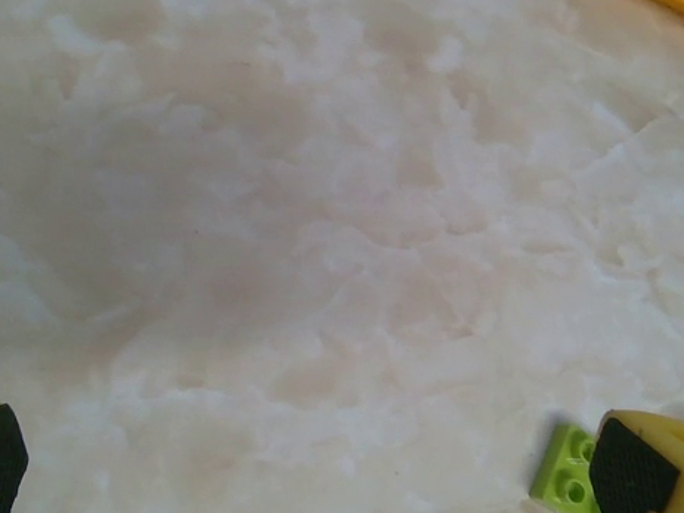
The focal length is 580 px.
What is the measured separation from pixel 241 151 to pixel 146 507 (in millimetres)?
139

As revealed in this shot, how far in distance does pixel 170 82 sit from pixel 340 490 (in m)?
0.18

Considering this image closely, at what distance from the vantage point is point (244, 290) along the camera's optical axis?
0.23 meters

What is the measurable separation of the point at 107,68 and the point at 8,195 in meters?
0.07

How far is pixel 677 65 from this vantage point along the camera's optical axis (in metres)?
0.33

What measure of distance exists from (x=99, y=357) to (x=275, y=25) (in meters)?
0.17

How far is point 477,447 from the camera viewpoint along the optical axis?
0.23m

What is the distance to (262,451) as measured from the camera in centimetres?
21.0

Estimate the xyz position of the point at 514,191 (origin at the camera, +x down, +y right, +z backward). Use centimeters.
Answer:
(-3.0, 7.9, -27.2)

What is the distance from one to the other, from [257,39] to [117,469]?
187 millimetres

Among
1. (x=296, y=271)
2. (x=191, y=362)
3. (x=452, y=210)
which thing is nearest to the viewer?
(x=191, y=362)

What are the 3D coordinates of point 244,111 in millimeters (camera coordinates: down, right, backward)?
(-63, -42, -247)

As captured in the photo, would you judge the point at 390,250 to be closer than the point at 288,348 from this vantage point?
No

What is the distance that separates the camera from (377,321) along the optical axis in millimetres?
236

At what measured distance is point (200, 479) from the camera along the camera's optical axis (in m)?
0.20

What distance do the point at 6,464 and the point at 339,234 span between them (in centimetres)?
16.7

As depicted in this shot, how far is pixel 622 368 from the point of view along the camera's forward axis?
26.0 cm

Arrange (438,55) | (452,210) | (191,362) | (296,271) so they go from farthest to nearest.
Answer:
(438,55), (452,210), (296,271), (191,362)

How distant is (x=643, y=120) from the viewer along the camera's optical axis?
1.003 feet

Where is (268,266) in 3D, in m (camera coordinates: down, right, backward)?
(0.004, -0.029, -0.230)

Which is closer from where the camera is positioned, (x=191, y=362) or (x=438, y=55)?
(x=191, y=362)

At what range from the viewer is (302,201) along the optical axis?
242 mm
